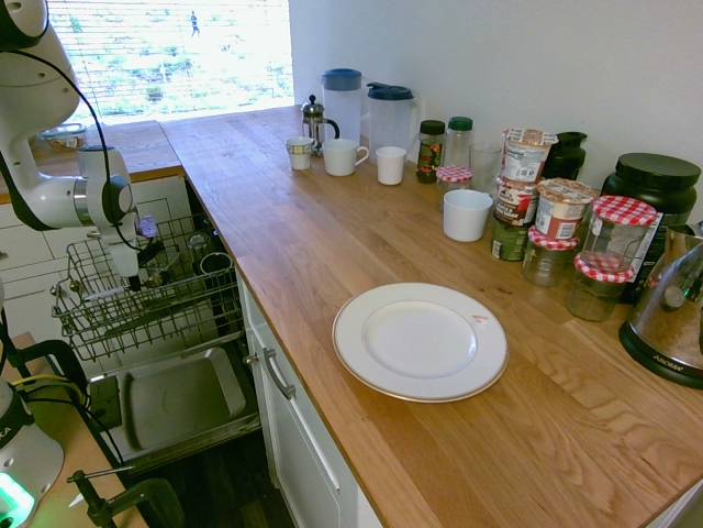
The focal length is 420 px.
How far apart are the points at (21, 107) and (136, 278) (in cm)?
47.7
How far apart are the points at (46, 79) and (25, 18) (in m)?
0.15
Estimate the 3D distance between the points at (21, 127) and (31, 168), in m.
0.12
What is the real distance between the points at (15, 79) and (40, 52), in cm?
5.0
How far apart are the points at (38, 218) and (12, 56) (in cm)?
30.8
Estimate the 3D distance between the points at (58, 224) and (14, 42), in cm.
39.9
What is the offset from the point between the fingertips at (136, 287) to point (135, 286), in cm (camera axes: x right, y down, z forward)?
0.3, -0.3, -1.1
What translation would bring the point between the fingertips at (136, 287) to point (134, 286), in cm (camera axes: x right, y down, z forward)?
0.1, -0.3, -1.3
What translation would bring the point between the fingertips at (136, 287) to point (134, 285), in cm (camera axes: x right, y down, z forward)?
0.2, -0.6, -1.5
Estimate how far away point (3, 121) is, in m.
0.62
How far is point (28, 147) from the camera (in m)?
0.71
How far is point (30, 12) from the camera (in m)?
0.46
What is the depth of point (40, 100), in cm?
59.9
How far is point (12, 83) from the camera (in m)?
0.57
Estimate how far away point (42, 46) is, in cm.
56.1
